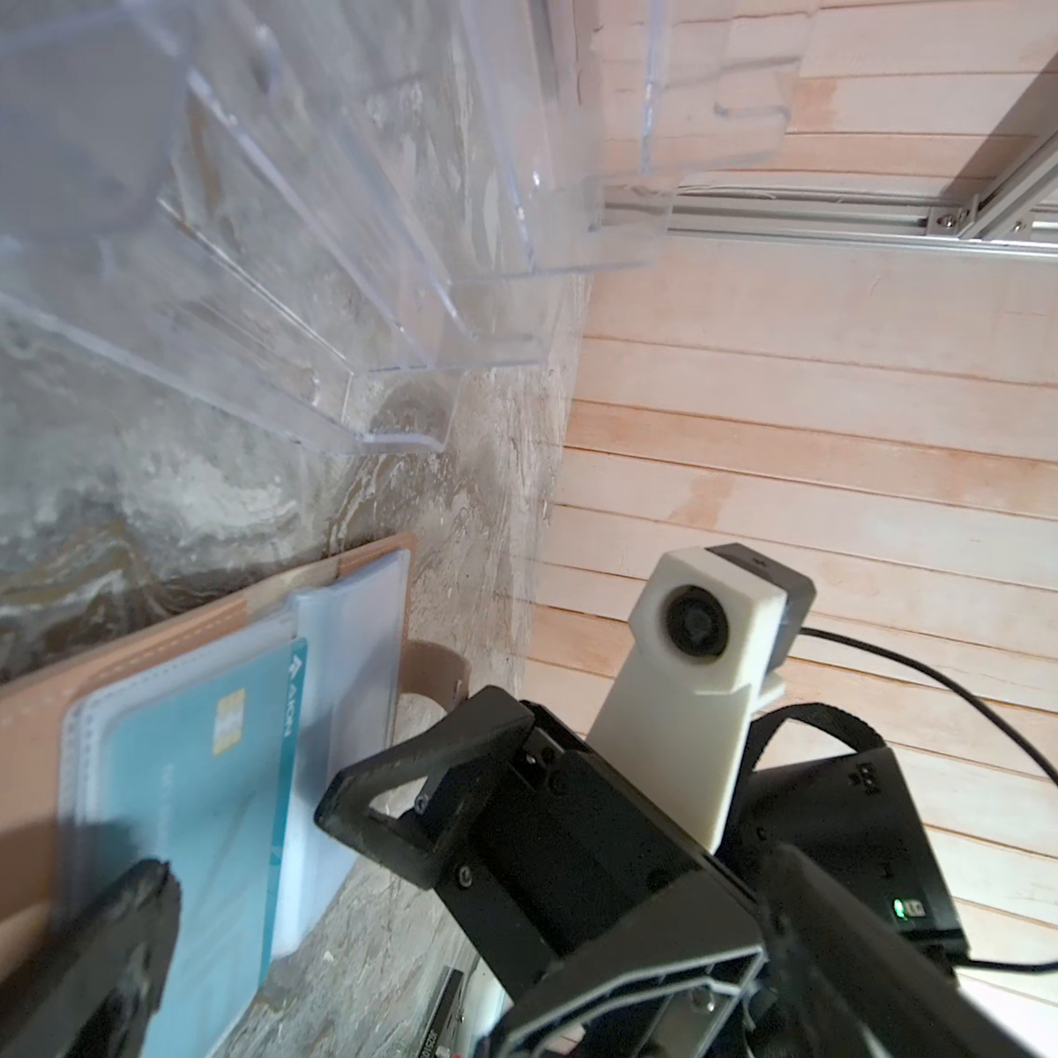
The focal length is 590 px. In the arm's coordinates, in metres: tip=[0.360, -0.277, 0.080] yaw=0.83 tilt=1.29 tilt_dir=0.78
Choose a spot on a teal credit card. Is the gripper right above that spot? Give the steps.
Teal credit card: pixel (196, 755)
Spot straight below the gripper: (186, 795)
Gap right in the image ≈ 0.005 m
Gap up in the image ≈ 0.005 m
Image right, in the arm's axes = (cos(yaw), sin(yaw)) = (cos(0.83), sin(0.83)) = (0.675, 0.738)
Image up, in the arm's axes = (-sin(yaw), cos(yaw)) = (-0.738, 0.675)
Move = gap right × image right + gap up × image up = 0.005 × (0.675, 0.738) + 0.005 × (-0.738, 0.675) = (0.000, 0.007) m
Goal = tip + move = (0.360, -0.277) + (0.000, 0.007) = (0.360, -0.270) m
Distance to move = √(0.000² + 0.007²) = 0.007 m
Lined up (within 0.02 m)? 0.007 < 0.02, so yes
